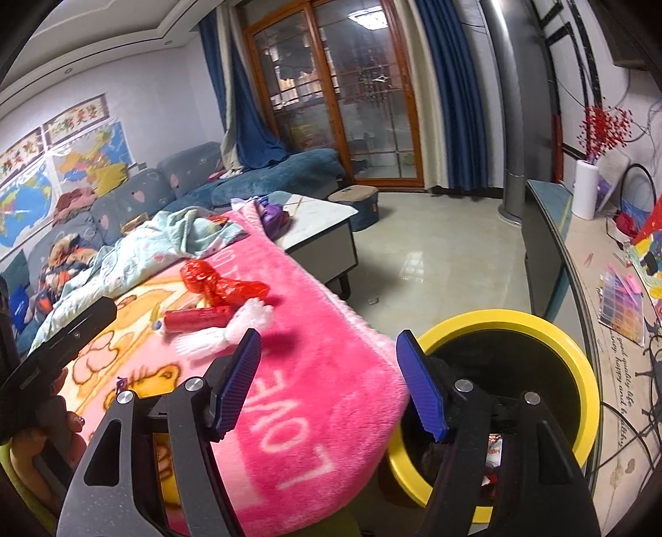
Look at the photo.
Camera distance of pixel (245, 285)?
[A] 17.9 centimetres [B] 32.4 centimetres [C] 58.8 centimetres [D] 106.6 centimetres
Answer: [B]
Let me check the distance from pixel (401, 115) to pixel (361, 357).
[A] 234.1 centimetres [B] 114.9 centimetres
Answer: [A]
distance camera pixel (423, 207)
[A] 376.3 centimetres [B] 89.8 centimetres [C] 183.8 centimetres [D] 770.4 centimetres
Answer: [C]
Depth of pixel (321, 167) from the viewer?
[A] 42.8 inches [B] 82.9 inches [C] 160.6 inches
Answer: [B]
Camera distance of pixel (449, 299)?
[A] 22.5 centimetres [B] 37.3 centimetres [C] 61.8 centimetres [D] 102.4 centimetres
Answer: [D]
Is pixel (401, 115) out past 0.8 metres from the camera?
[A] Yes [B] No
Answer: [A]
